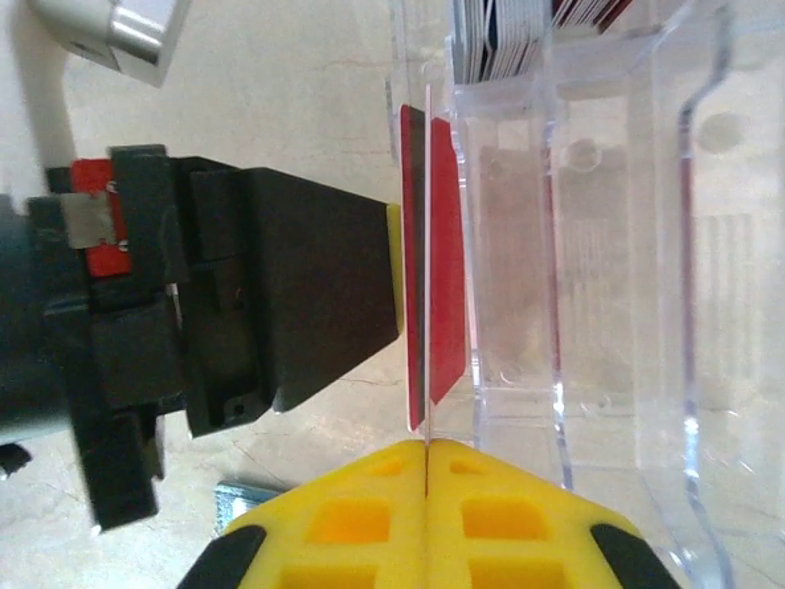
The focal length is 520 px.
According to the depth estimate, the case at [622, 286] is 17 centimeters from the camera.
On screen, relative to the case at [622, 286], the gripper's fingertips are lower.
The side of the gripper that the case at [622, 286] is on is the right.
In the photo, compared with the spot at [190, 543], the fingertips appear higher.
